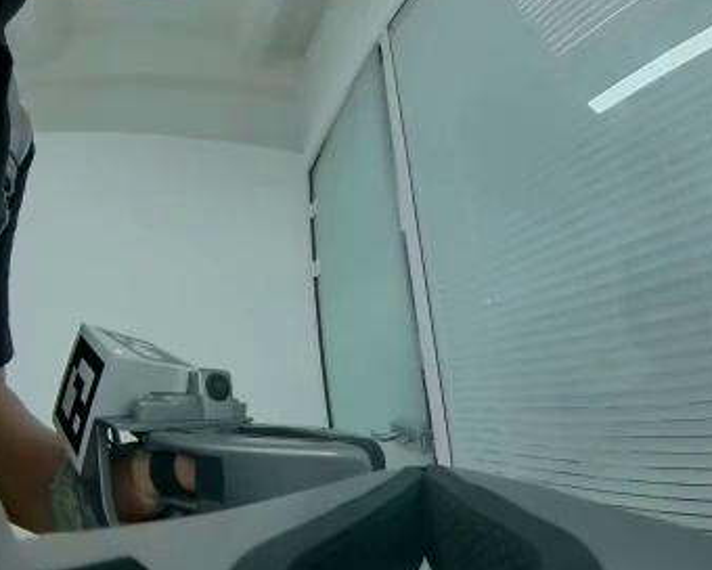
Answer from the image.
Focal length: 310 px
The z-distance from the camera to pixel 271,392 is 4.9 ft.
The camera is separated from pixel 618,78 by 1.1 ft.
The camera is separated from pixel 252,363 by 4.9 ft.
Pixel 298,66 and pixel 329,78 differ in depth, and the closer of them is pixel 329,78.
